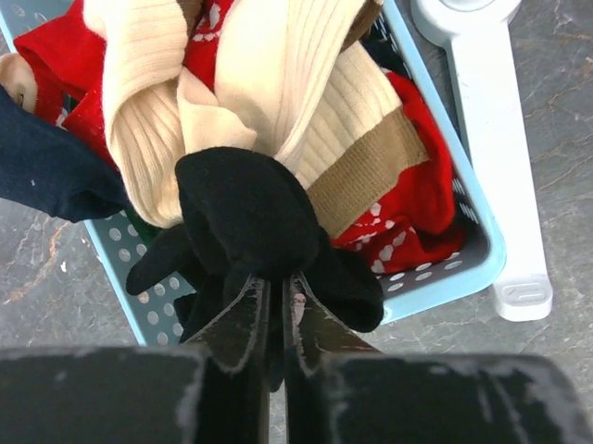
The distance from the camera to pixel (421, 22) is 237 mm.
Between pixel (587, 18) and pixel (2, 295), the distance is 534 mm.
Pixel (262, 118) lies at roughly 168 mm from the camera.
Comparing pixel (165, 266) and pixel (272, 23), the smaller distance from the camera belongs to pixel (272, 23).
When pixel (46, 261) and pixel (587, 18) are compared by camera distance, the farther is pixel (46, 261).
